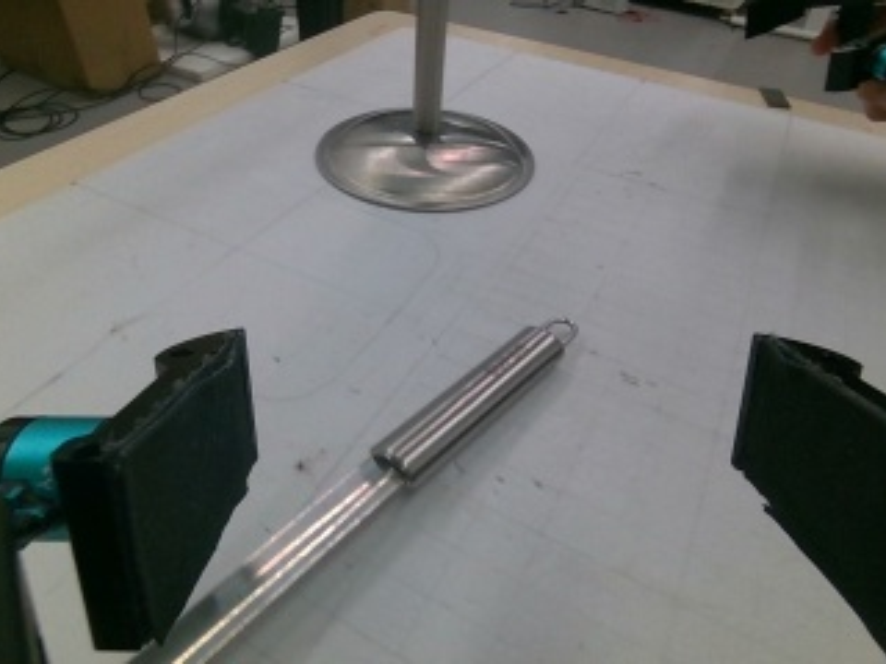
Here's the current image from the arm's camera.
[request] Tell me if the handle at (472,397) is wider than 0.9 cm.
[reply] Yes
